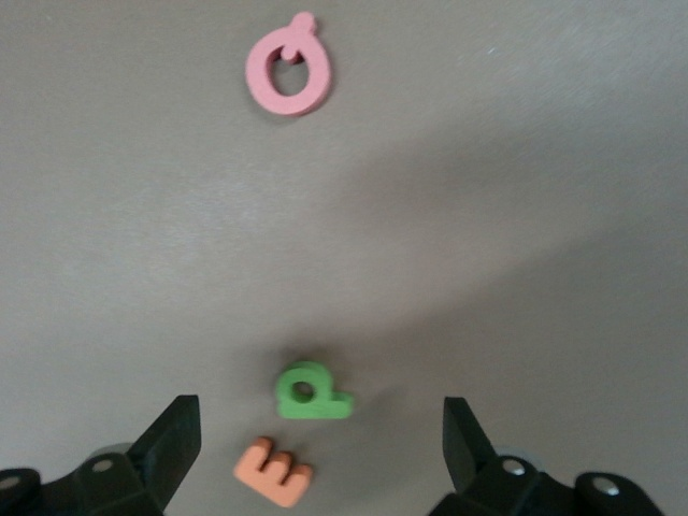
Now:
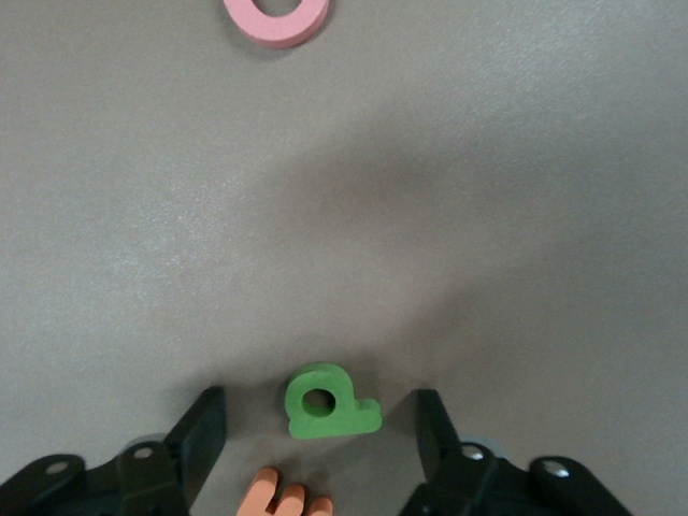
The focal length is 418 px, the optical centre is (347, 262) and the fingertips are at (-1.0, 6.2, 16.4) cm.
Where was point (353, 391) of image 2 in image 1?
[331, 386]
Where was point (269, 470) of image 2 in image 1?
[261, 439]
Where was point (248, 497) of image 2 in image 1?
[245, 458]
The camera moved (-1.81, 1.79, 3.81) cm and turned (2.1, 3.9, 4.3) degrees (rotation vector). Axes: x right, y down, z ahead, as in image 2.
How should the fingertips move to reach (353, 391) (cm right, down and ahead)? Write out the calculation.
In image 1: (331, 386)
Lens distortion: small
With the camera's turn undone = (331, 386) rotated by (-2.1, -3.9, -4.3) degrees = (312, 405)
Parallax in x = 312 - 353 = -41 px
Pixels from centre = 312 - 347 = -35 px
Depth = (focal length * move right - pixels from centre * move ahead) / parallax = (418 * (-1.81) - (-35) * 3.81) / (-41) = (-756.58 - (-133.35)) / (-41) = -623.23 / (-41) = 15.2 cm
Right of the camera = (x - centre x) * depth / focal length = (353 - 347) * 15.2 / 418 = 0.2 cm
Down from the camera = (y - centre y) * depth / focal length = (391 - 262) * 15.2 / 418 = 4.7 cm
Offset = (right, down, depth) - fingertips = (0.2, 4.7, 15.2) - (-1.0, 6.2, 16.4) = (1.2, -1.5, -1.2) cm
Is that point where the fingertips would close? maybe
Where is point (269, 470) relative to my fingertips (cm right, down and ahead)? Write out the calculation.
In image 1: (261, 439)
Lens distortion: small
With the camera's turn undone = (261, 439) rotated by (-2.1, -3.9, -4.3) degrees = (244, 468)
Parallax in x = 244 - 269 = -25 px
Pixels from centre = 244 - 347 = -103 px
Depth = (focal length * move right - pixels from centre * move ahead) / parallax = (418 * (-1.81) - (-103) * 3.81) / (-25) = (-756.58 - (-392.43)) / (-25) = -364.15 / (-25) = 14.6 cm
Right of the camera = (x - centre x) * depth / focal length = (269 - 347) * 14.6 / 418 = -2.7 cm
Down from the camera = (y - centre y) * depth / focal length = (470 - 262) * 14.6 / 418 = 7.3 cm
Offset = (right, down, depth) - fingertips = (-2.7, 7.3, 14.6) - (-1.0, 6.2, 16.4) = (-1.7, 1.1, -1.8) cm
Is that point where the fingertips would close? yes
